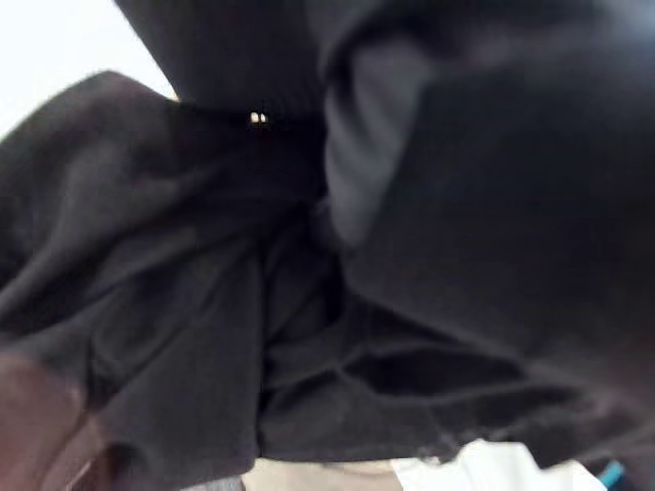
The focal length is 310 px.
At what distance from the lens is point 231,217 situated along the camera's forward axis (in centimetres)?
7.4

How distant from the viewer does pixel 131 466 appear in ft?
0.229

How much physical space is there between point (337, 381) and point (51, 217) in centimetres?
7.7

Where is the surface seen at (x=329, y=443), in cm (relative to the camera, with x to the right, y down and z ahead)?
(-0.2, 4.5, 7.3)

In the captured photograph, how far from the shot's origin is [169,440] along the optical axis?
69 mm

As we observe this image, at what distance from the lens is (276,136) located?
3.05 inches

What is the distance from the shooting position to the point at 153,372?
0.223 ft

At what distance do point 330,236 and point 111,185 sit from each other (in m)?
0.051

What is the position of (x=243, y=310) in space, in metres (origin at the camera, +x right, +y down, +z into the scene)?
(-0.021, 0.012, 0.070)

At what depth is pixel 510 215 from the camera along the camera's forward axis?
0.163 feet

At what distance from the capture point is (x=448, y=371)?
2.46 inches

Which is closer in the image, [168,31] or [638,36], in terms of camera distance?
[638,36]

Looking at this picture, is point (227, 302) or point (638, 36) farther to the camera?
point (227, 302)

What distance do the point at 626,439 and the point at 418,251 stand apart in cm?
6.2

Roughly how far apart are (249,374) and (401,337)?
0.034 meters

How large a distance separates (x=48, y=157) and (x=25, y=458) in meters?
0.067

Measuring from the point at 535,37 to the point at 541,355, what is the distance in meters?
0.049

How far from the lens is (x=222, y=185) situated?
7.5 centimetres

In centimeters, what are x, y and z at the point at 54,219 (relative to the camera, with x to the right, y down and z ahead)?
(-6.5, -0.8, 7.2)

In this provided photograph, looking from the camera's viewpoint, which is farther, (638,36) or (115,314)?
(115,314)

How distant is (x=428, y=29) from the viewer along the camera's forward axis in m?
0.046
